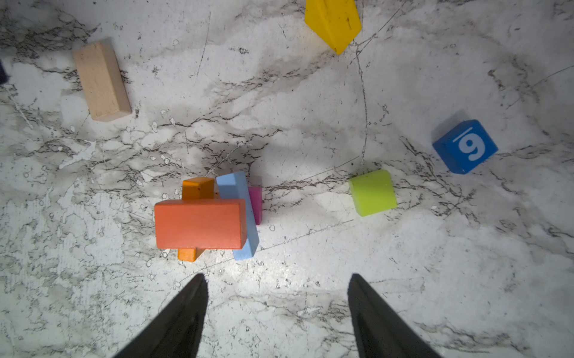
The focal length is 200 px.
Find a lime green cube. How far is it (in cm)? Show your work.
Position in the image: (371, 187)
Endpoints: (352, 198), (392, 187)
Size in the image = sqrt((392 - 352)**2 + (198 - 187)**2) = 41 px
Actual size ~ 3.3 cm
Depth = focal length * actual size / size in the image = 200 * 3.3 / 41 = 16.1 cm
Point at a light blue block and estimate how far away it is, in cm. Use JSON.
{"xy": [232, 183], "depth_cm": 14.5}
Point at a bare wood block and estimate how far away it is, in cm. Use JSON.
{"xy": [96, 62], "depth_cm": 17.8}
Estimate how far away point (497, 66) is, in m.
0.166
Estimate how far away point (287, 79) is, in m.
0.180
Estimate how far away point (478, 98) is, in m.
0.169
